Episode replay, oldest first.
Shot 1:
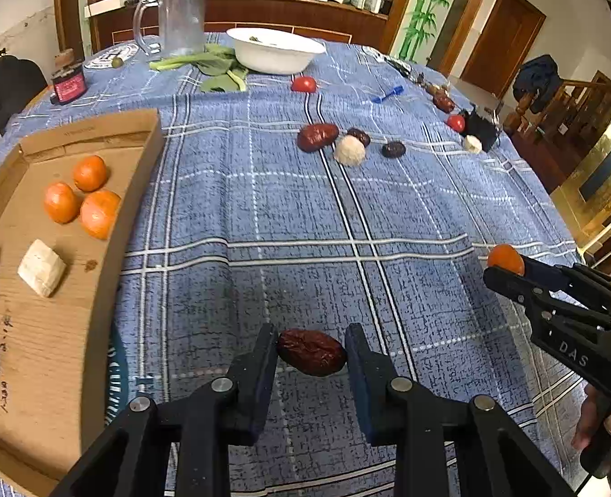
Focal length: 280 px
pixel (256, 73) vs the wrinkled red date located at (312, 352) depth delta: 9.7 inches
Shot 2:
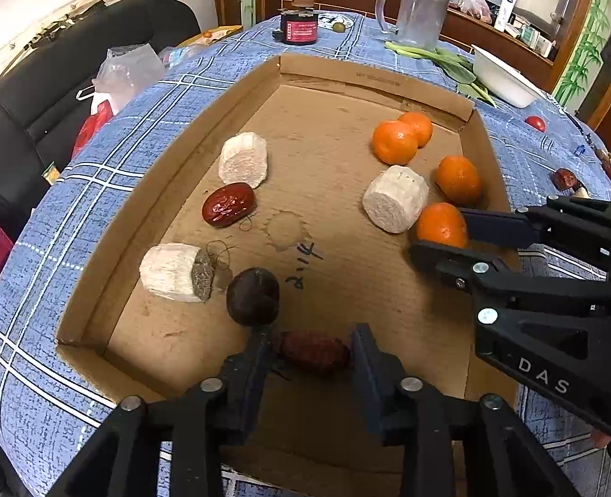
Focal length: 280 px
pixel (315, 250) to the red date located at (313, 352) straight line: 2.4 inches
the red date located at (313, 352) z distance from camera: 4.4 inches
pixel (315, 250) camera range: 6.0 inches
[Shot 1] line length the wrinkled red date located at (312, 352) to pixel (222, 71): 15.6 inches
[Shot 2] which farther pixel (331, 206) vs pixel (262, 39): pixel (262, 39)
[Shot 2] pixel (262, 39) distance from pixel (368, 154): 12.4 inches
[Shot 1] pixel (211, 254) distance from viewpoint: 7.0 inches
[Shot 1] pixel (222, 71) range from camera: 13.1 inches
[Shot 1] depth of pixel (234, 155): 9.4 inches
